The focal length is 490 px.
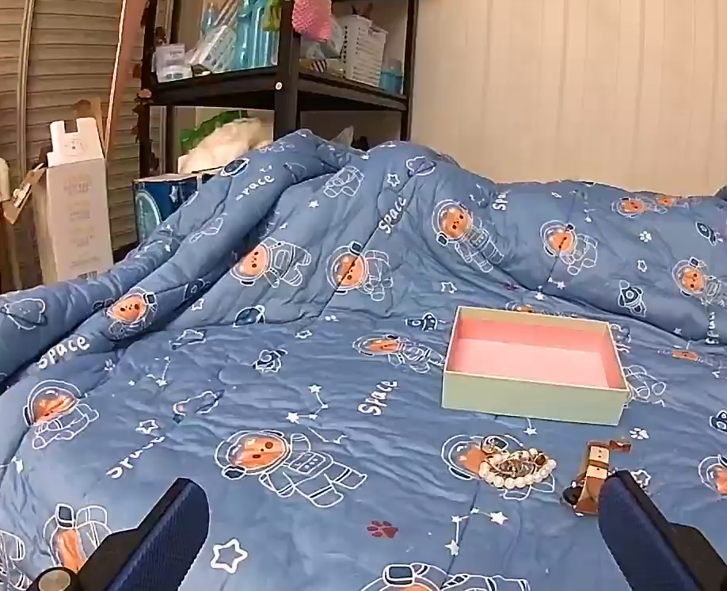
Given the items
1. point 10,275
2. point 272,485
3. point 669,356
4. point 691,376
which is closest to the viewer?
point 272,485

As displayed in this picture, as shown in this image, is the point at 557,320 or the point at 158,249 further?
the point at 158,249

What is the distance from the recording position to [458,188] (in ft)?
2.652

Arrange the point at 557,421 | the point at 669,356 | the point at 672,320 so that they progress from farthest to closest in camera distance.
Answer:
the point at 672,320, the point at 669,356, the point at 557,421

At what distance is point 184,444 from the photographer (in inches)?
16.12

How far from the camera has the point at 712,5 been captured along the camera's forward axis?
1.089m

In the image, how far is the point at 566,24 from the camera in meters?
1.351

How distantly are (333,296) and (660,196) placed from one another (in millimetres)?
739

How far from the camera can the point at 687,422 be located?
1.468 ft

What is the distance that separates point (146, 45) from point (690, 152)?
5.477 ft

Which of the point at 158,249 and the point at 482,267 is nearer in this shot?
the point at 158,249

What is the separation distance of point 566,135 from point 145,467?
61.16 inches

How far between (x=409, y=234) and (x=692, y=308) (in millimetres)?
497

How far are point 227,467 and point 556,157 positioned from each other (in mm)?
1487

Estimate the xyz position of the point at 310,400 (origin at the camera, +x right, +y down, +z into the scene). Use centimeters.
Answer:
(-5.6, 10.9, 49.8)

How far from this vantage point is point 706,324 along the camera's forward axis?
65.5 centimetres

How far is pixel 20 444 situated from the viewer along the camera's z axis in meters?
0.377

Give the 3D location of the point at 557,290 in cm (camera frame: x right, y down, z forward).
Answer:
(32.5, -1.2, 77.1)

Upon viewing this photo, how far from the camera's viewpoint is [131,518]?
30.7 centimetres

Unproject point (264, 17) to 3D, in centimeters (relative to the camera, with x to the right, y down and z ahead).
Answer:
(-22.7, -61.5, 93.5)

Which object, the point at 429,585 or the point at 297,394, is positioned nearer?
the point at 429,585

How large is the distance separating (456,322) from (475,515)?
28.5 cm

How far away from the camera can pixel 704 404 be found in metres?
0.471
